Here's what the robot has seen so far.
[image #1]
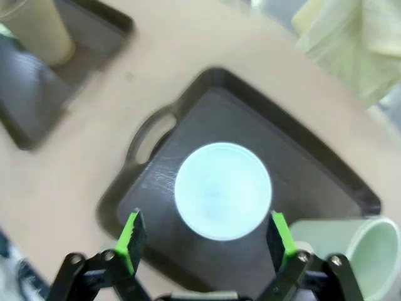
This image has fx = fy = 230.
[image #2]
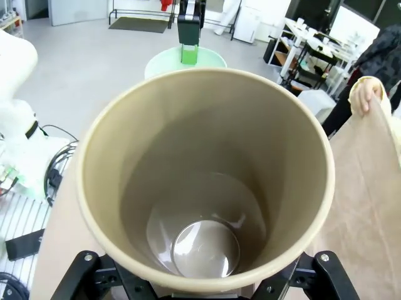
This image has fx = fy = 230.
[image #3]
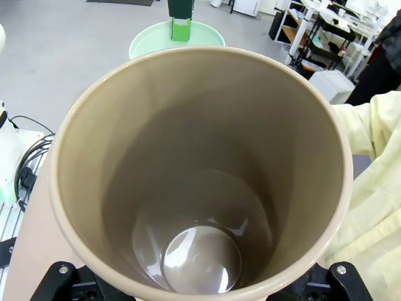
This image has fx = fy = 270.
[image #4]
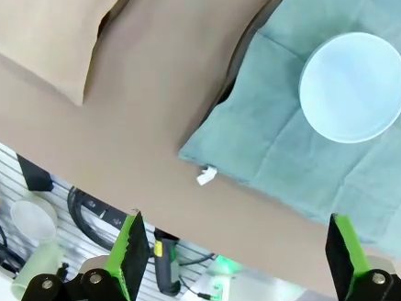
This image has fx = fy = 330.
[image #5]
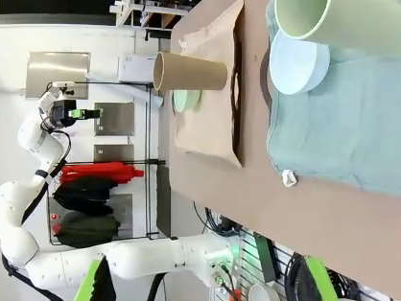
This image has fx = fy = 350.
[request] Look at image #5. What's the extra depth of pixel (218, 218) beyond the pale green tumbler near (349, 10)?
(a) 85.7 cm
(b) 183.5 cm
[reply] (a)
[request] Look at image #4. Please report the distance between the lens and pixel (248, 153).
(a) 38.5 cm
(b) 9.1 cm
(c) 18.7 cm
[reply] (a)
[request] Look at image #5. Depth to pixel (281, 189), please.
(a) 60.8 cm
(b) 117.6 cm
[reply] (a)
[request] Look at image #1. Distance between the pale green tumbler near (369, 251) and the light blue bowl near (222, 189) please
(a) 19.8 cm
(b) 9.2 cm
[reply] (a)
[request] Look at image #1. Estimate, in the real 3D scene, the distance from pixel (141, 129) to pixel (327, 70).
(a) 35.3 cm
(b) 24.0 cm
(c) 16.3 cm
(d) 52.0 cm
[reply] (a)
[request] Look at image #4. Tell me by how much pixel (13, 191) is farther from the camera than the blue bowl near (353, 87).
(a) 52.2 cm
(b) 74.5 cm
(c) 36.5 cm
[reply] (c)
